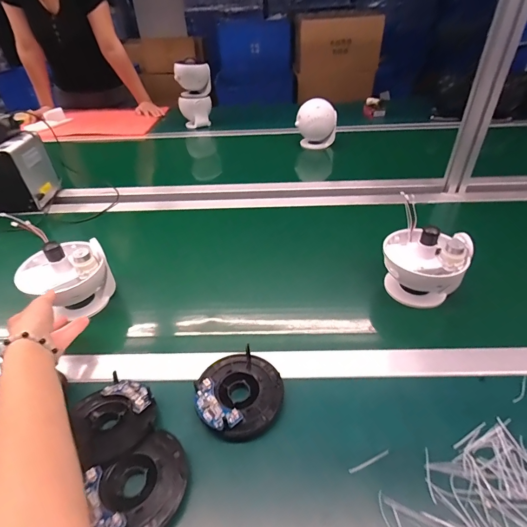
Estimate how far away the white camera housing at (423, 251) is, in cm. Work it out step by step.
Edges: (400, 192), (435, 307)
Real size ~ 18.2 cm
Size in the image = sqrt((435 - 400)**2 + (307 - 192)**2) = 120 px
Focal length ~ 340 px
Distance = focal length * real size / size in the image = 340 * 18.2 / 120 = 51.6 cm
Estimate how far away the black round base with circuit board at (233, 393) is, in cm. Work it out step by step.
Edges: (271, 364), (208, 428)
Real size ~ 10.4 cm
Size in the image = sqrt((271 - 208)**2 + (428 - 364)**2) = 90 px
Distance = focal length * real size / size in the image = 340 * 10.4 / 90 = 39.3 cm
